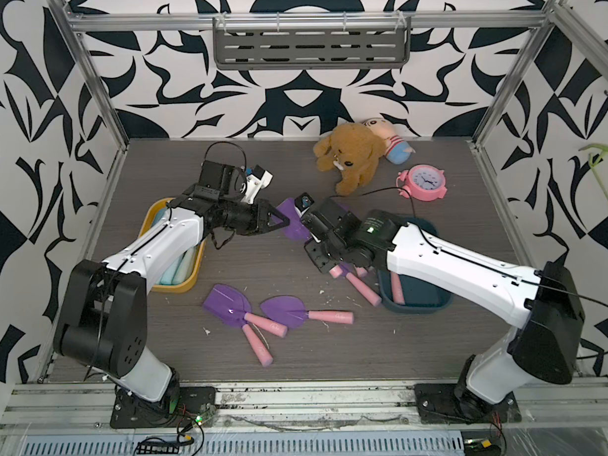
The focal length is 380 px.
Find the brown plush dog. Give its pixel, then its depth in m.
(353, 151), 0.970 m
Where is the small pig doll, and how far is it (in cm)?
(399, 151), 111.9 cm
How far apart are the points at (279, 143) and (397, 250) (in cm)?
79.7
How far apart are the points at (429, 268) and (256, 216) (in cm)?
36.0
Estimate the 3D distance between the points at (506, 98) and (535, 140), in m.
0.173
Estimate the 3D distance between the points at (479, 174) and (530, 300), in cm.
79.7
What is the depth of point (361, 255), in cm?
54.6
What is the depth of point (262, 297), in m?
0.891
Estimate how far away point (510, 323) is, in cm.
46.8
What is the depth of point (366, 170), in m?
1.086
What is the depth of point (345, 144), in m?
0.971
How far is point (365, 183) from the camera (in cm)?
109.9
